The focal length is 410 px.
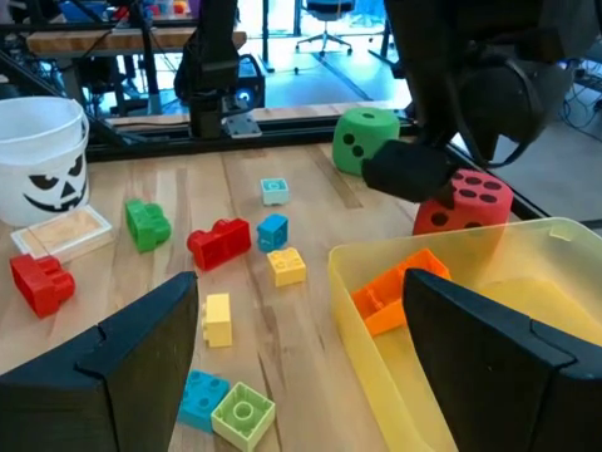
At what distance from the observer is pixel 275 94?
3445mm

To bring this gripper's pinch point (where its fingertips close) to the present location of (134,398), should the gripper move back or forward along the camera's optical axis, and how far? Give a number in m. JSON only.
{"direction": "back", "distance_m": 0.044}

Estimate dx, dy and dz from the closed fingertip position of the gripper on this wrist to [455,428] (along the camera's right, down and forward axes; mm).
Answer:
(29, 24, -23)

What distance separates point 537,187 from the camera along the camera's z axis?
2518 mm

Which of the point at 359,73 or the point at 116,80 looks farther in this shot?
the point at 359,73

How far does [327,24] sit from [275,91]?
190.7 cm

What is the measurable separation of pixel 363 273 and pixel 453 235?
90 mm

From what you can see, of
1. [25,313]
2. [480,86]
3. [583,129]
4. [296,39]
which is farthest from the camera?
[296,39]

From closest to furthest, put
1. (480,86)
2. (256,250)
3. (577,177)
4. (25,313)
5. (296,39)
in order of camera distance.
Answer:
1. (480,86)
2. (25,313)
3. (256,250)
4. (577,177)
5. (296,39)

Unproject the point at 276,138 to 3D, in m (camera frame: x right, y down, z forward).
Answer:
(-0.042, -0.145, 0.677)

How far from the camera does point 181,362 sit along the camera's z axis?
8.9cm

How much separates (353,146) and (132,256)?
1.094 ft

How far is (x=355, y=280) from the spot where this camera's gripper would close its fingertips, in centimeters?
27.4

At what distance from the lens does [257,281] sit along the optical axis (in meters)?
0.416

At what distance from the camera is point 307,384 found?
0.323 metres

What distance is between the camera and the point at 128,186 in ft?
1.829

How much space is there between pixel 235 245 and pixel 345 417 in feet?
0.684

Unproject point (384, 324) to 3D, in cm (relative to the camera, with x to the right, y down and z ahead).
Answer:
(7.1, 8.5, 35.8)

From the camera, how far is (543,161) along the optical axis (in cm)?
281.7

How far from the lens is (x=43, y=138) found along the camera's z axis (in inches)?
16.42

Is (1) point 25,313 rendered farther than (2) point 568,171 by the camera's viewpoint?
No

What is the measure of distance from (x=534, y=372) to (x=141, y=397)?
0.063m

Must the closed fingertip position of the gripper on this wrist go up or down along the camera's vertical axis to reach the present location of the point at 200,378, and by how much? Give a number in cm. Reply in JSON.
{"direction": "down", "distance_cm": 9.4}

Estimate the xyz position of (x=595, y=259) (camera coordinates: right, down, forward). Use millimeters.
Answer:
(278, 32, 405)

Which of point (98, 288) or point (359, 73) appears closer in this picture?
point (98, 288)

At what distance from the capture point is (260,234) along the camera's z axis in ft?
1.456

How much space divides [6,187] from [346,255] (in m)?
0.379
